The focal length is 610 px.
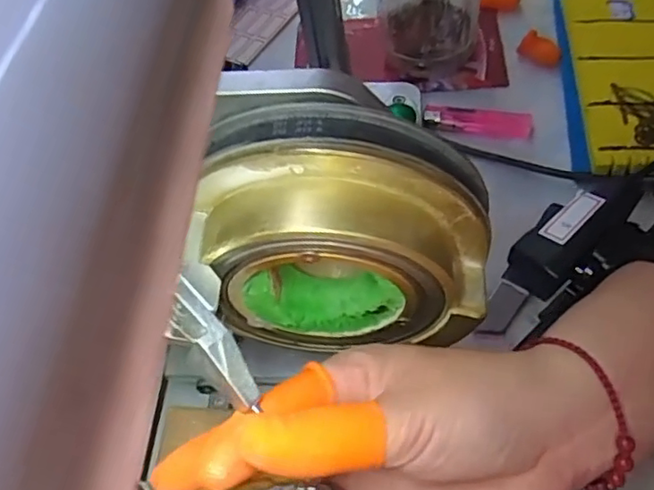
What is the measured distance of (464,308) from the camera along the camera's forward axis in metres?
0.224

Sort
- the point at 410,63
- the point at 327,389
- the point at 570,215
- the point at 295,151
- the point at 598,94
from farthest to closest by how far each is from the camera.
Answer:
1. the point at 410,63
2. the point at 598,94
3. the point at 570,215
4. the point at 327,389
5. the point at 295,151

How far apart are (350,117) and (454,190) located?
0.041m

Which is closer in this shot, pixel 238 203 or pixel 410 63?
pixel 238 203

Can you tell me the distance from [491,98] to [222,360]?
342mm

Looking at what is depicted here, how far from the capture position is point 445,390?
198 mm

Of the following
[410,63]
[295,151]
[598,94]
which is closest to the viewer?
[295,151]

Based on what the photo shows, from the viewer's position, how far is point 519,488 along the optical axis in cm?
20.2

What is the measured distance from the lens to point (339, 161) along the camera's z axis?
0.621 feet

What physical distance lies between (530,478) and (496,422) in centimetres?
2.7

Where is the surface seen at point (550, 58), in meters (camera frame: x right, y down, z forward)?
(0.172, -0.144, 0.466)

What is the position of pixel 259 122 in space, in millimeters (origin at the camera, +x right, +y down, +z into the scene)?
(-22, -40, 202)

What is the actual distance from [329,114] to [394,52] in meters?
0.287

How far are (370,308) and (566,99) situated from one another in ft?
0.963

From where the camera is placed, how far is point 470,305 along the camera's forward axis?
0.224m

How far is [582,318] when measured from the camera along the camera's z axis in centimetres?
23.5

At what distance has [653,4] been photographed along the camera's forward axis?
1.490 ft

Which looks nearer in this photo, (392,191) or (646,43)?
(392,191)

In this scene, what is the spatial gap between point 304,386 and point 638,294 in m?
0.140

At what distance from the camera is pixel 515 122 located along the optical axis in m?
0.439

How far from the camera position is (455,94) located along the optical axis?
46.7 cm

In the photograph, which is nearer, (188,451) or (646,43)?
(188,451)

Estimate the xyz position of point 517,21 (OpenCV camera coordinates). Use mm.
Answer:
(157, -184, 498)
